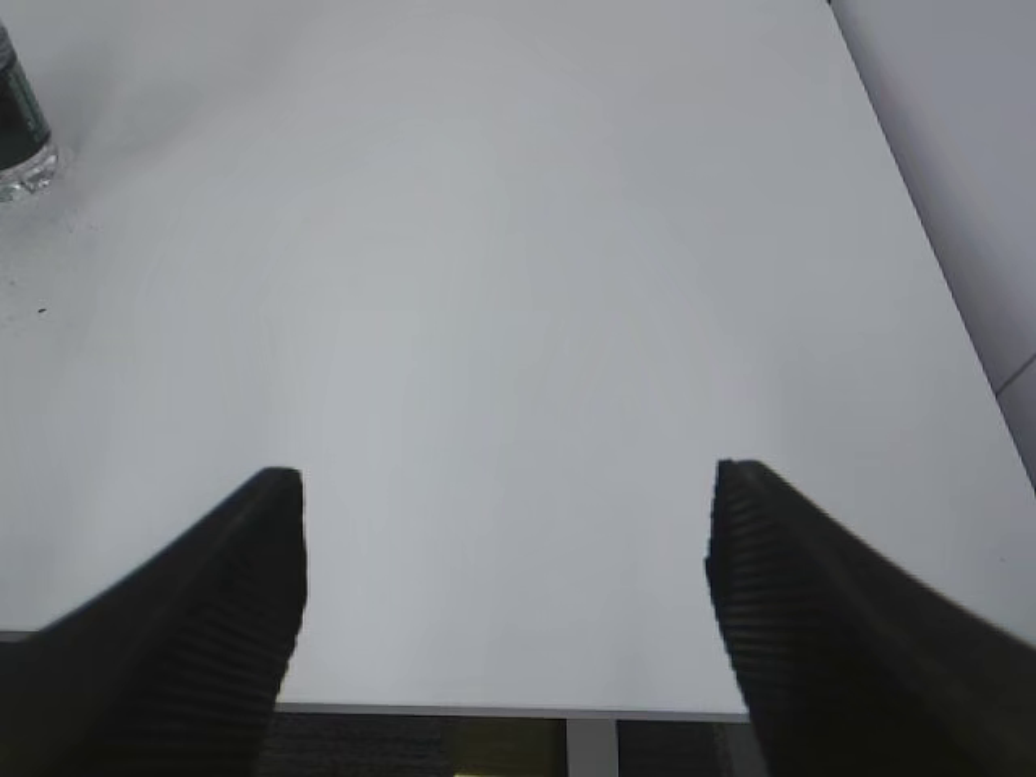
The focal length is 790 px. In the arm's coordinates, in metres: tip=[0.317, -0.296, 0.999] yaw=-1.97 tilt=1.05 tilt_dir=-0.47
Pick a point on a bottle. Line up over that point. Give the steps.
Bottle: pixel (26, 149)
Where the gripper would land: (429, 773)
Gap right in the picture ≈ -0.238 m
Gap up in the picture ≈ 0.310 m
Picture right, in the arm's axes = (cos(yaw), sin(yaw)) = (cos(-1.97), sin(-1.97)) = (-0.389, -0.921)
Picture up, in the arm's axes = (-sin(yaw), cos(yaw)) = (0.921, -0.389)
Move = gap right × picture right + gap up × picture up = -0.238 × (-0.389, -0.921) + 0.310 × (0.921, -0.389) = (0.378, 0.099) m
Goal = tip + move = (0.317, -0.296) + (0.378, 0.099) = (0.695, -0.197) m
Distance to move = √(0.378² + 0.099²) = 0.391 m
Lined up before moving (within 0.02 m)? 0.391 ≥ 0.02, so no
